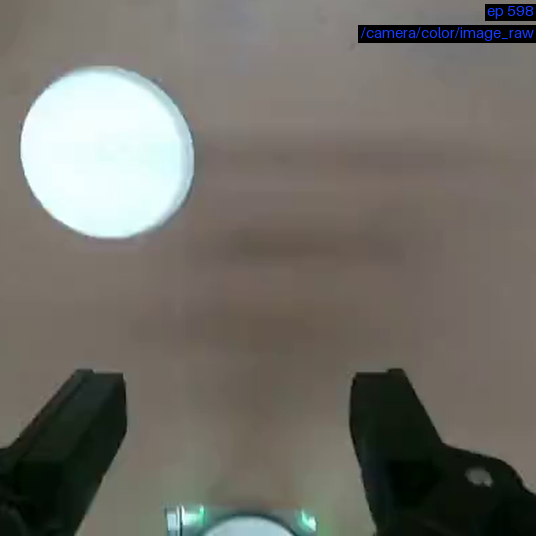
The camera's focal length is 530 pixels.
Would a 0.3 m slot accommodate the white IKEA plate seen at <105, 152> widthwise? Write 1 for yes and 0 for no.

1

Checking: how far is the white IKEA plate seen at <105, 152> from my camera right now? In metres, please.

0.535

